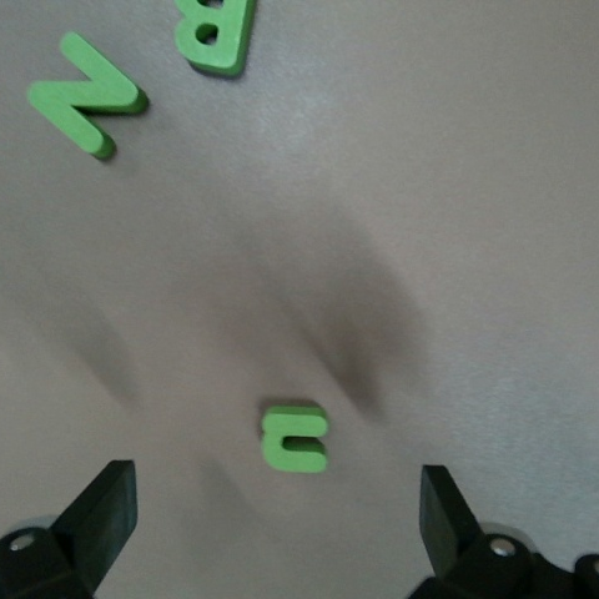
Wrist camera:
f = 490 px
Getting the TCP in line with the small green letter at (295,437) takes 0.5 cm right and 0.8 cm up.
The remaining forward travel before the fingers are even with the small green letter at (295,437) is 2.6 cm.
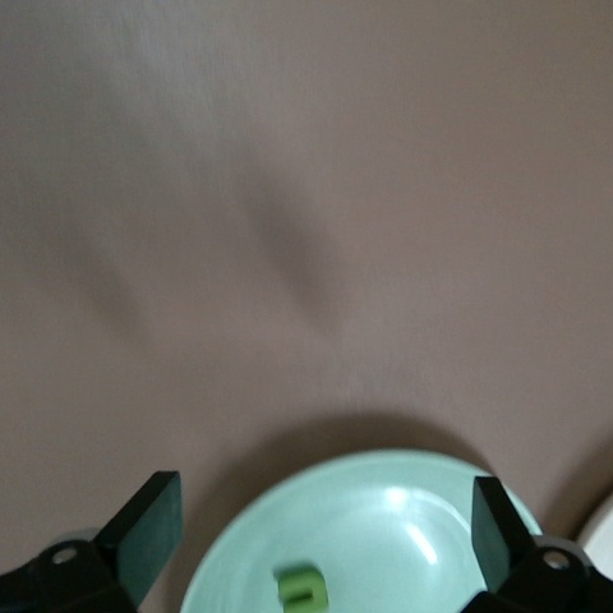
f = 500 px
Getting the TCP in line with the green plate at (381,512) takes 2.2 cm right and 5.4 cm down.
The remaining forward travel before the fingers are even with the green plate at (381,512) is 9.6 cm.
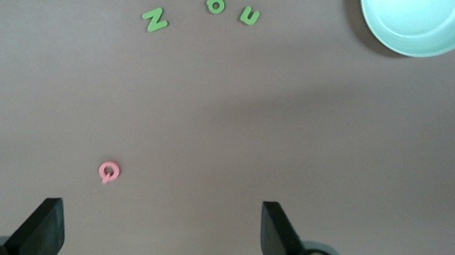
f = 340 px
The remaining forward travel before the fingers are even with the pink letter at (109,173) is 38.6 cm.
